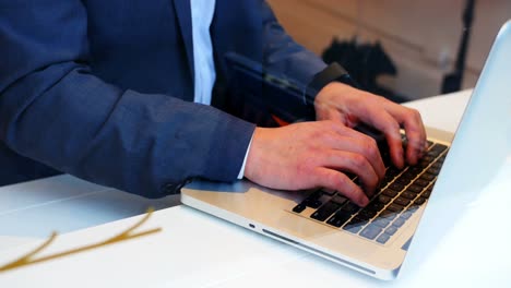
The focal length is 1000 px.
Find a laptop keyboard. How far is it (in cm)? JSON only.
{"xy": [383, 200], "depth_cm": 111.7}
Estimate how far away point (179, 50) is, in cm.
131.3
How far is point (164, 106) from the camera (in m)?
1.141
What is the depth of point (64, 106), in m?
1.128
